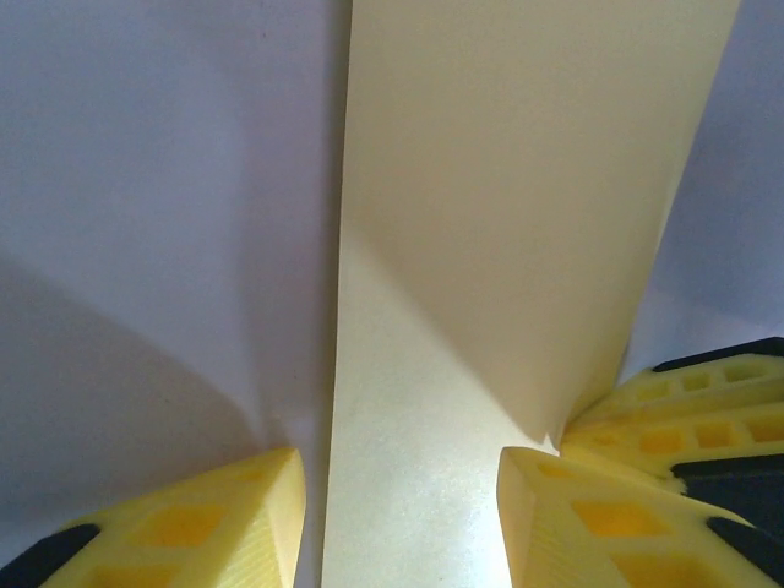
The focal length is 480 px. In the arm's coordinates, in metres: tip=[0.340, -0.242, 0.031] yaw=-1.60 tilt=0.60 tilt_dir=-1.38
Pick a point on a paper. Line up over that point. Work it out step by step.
Paper: at (490, 246)
Spot straight below the gripper: (366, 438)
Error right in the image ≈ 0.033 m
Error up in the image ≈ 0.038 m
Image right, in the arm's axes = (cos(yaw), sin(yaw)) = (cos(-1.60), sin(-1.60)) = (-0.029, -1.000)
Image up, in the arm's axes = (-sin(yaw), cos(yaw)) = (1.000, -0.029)
Move = error right × image right + error up × image up = 0.033 × (-0.029, -1.000) + 0.038 × (1.000, -0.029) = (0.037, -0.034) m
Target = tip + move = (0.340, -0.242) + (0.037, -0.034) = (0.377, -0.276) m
Length of the move = √(0.037² + (-0.034)²) = 0.050 m
Already lined up (within 0.02 m)? 0.050 ≥ 0.02, so no
